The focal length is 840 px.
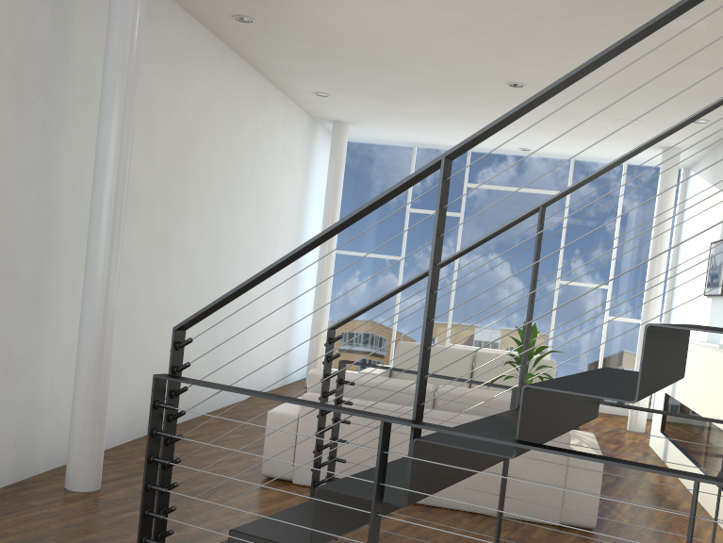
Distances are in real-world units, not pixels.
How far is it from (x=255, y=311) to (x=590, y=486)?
3416 millimetres

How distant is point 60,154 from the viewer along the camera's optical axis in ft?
12.1

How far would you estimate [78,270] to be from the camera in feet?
12.8

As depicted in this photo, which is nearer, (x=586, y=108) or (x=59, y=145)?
(x=59, y=145)

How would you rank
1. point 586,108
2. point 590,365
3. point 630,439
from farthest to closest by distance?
1. point 590,365
2. point 630,439
3. point 586,108

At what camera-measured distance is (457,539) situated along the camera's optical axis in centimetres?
338

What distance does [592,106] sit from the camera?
5922 mm

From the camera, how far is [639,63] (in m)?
4.77

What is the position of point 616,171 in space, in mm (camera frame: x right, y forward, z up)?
(2464, 8102, 965)

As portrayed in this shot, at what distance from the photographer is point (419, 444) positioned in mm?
1981

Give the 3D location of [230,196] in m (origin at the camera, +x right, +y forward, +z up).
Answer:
(-0.89, 5.73, 0.51)

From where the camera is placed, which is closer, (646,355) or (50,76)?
(646,355)

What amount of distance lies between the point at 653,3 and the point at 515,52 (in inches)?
43.1

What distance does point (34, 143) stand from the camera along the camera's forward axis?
3.48 m

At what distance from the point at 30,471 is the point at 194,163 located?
215 cm

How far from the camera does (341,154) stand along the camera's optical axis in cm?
755

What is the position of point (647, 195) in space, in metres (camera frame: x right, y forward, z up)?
(2.74, 8.05, 0.73)

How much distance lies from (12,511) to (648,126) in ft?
16.8

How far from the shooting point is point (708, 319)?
248 inches

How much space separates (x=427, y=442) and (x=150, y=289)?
2.96 m

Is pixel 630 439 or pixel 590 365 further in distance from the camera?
pixel 590 365

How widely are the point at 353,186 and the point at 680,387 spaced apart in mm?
4151

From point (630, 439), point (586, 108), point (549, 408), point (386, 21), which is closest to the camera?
point (549, 408)
